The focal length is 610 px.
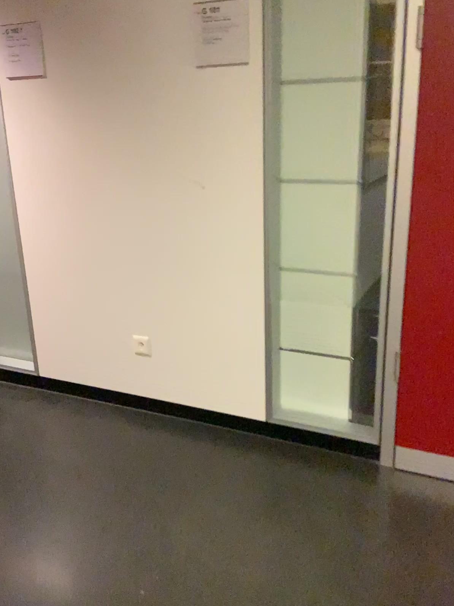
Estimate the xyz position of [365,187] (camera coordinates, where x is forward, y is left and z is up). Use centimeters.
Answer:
(220, -50, 42)

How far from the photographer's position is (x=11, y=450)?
101 inches

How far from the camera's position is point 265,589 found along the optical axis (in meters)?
1.78

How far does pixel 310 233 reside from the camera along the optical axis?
7.71 feet

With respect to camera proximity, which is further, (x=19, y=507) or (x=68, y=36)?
(x=68, y=36)

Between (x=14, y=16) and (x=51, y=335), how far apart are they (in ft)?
4.68

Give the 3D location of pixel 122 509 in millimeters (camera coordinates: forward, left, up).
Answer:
(2155, 371, -734)

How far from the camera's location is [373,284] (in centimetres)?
232

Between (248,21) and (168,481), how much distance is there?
1692mm

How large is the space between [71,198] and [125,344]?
693 mm

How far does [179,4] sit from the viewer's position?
2190 mm

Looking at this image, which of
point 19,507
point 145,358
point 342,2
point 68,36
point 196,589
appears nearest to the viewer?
point 196,589

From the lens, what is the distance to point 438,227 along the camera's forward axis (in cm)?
203

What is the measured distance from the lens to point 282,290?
8.06ft

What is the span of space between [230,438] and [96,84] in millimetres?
1560

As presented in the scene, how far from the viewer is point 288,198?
2.35 m

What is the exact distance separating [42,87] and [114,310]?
1.00 meters

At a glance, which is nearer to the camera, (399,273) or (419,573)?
(419,573)

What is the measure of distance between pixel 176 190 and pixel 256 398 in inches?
36.2

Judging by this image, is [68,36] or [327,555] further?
[68,36]

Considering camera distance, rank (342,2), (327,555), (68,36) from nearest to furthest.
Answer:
(327,555) < (342,2) < (68,36)

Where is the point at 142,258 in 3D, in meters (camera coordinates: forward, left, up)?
(2.59, 0.36, 0.19)

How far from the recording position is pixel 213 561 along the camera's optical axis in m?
1.90
